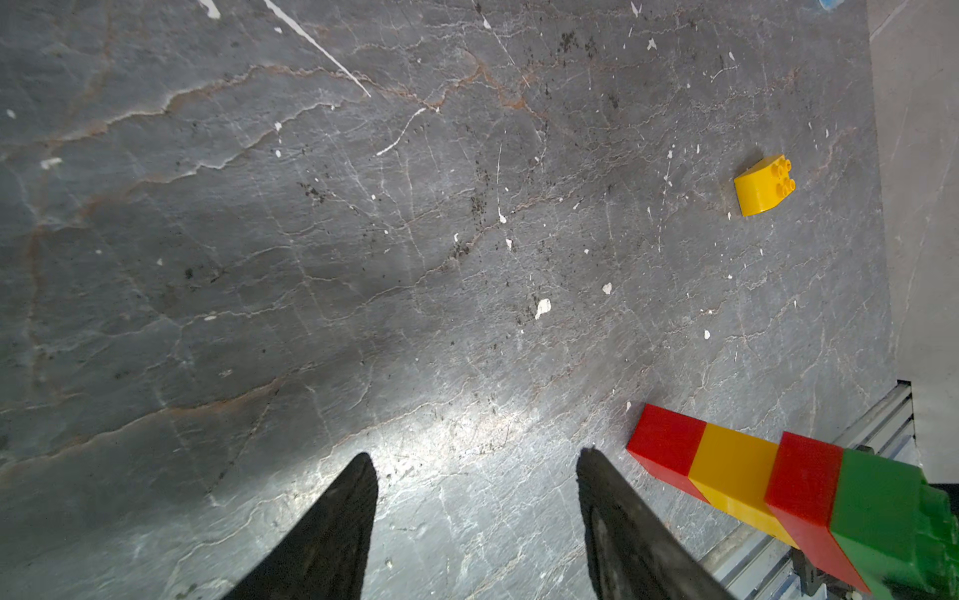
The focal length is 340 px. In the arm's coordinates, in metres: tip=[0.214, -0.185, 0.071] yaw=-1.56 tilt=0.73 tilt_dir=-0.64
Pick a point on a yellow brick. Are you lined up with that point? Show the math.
Yellow brick: pixel (730, 471)
Where the gripper would land, going straight down: (414, 420)
Gap right in the picture ≈ 0.142 m
Gap up in the picture ≈ -0.029 m
Picture right, in the arm's axes = (cos(yaw), sin(yaw)) = (cos(-1.56), sin(-1.56)) = (0.011, -1.000)
Picture up, in the arm's axes = (-sin(yaw), cos(yaw)) = (1.000, 0.011)
Move = gap right × picture right + gap up × picture up = 0.142 × (0.011, -1.000) + (-0.029) × (1.000, 0.011) = (-0.027, -0.142) m
Goal = tip + move = (0.214, -0.185) + (-0.027, -0.142) = (0.187, -0.327) m
Length of the move = √((-0.027)² + (-0.142)²) = 0.145 m
Lined up (within 0.02 m)? 0.145 ≥ 0.02, so no
